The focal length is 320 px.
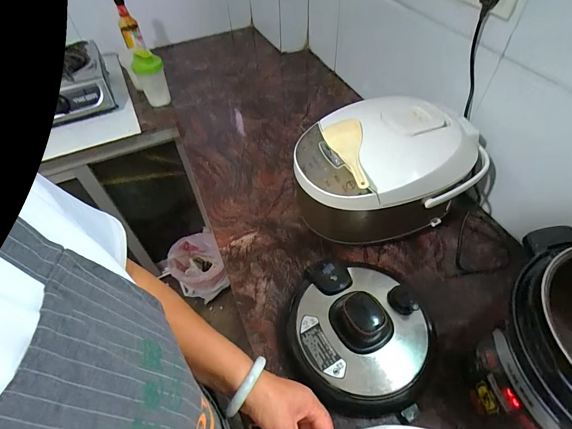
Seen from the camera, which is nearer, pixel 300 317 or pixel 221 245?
pixel 300 317

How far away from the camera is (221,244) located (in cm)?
71.1

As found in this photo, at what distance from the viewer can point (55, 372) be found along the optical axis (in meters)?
0.187

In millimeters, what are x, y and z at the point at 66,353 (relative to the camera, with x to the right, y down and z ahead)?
(-133, 84, 196)

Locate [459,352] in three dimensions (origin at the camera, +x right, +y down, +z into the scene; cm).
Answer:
(28.8, 23.0, 53.8)

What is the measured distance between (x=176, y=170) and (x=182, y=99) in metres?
0.254

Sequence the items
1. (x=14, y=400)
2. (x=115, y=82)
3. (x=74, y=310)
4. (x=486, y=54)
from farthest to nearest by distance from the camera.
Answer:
(x=115, y=82), (x=486, y=54), (x=74, y=310), (x=14, y=400)

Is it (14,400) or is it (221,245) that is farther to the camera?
(221,245)

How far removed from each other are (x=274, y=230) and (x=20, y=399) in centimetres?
58.5

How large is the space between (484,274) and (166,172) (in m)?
1.032

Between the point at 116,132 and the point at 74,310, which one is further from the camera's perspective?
the point at 116,132

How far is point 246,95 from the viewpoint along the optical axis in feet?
3.885

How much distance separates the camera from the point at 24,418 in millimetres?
170

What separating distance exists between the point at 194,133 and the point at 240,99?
25.3 centimetres

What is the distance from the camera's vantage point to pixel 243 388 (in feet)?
1.233

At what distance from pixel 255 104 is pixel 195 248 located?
2.372 ft

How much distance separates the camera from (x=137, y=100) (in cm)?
116.9

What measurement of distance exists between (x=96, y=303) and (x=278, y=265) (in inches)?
18.41

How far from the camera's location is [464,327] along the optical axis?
1.875ft

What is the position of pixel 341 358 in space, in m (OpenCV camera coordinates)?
(0.087, 0.224, 0.504)

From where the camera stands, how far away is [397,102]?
630mm

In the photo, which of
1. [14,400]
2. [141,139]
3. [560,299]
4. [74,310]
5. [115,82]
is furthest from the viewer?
[115,82]

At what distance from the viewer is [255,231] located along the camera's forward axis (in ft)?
2.426
